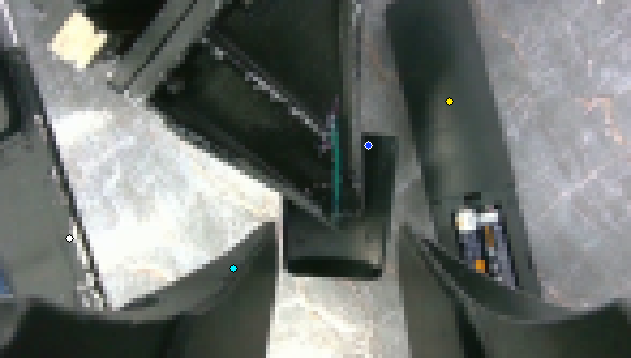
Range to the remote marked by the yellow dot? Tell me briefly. The remote marked by the yellow dot sits about 17.0cm away.
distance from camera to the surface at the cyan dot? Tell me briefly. That's 9.9cm.
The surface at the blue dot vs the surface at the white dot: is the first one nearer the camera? Yes
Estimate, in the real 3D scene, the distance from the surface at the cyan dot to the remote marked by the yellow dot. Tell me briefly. About 12.0cm, straight-line.
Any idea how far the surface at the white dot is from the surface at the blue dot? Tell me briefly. That's roughly 19.9cm.
